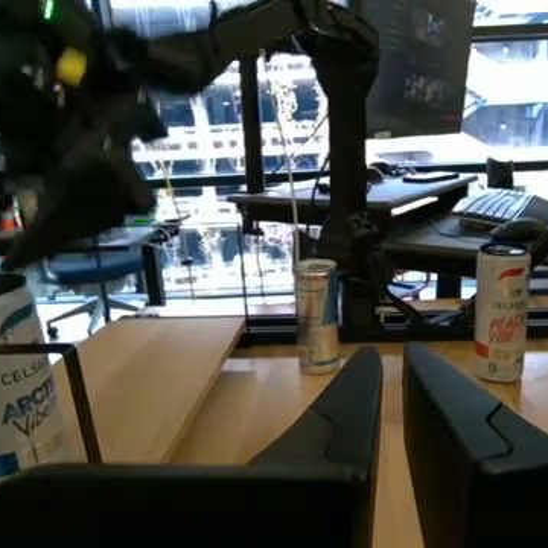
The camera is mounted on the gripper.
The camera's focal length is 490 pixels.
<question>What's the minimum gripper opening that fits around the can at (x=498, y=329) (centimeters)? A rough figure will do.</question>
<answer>6</answer>
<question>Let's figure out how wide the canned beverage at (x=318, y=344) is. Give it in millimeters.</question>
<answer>47</answer>
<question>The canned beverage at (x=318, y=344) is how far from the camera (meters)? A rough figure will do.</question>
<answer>0.60</answer>
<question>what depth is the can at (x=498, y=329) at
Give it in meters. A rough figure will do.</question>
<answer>0.55</answer>
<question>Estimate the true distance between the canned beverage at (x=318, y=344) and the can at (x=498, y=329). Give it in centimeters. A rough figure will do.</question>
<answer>21</answer>
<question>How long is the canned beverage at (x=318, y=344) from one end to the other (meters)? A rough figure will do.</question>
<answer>0.14</answer>
